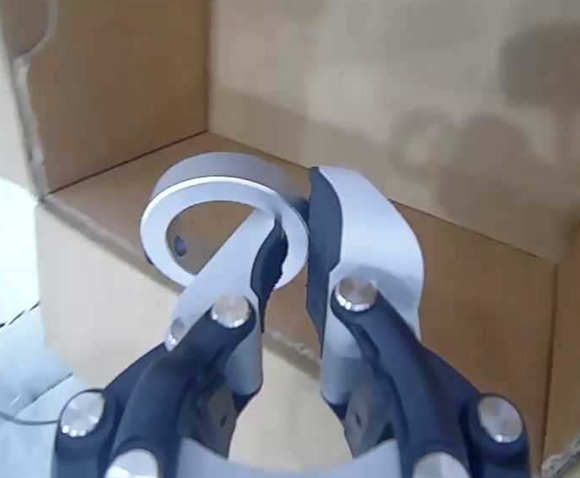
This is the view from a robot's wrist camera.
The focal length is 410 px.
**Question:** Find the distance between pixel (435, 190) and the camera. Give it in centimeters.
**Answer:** 27.2 cm

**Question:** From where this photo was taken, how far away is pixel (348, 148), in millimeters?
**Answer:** 295 mm

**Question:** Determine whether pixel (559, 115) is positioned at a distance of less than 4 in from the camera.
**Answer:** nope

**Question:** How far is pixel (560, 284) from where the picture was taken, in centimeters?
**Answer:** 22.2 cm

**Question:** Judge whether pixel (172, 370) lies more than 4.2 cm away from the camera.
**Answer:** yep

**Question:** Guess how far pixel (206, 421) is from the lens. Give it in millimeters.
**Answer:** 78 mm

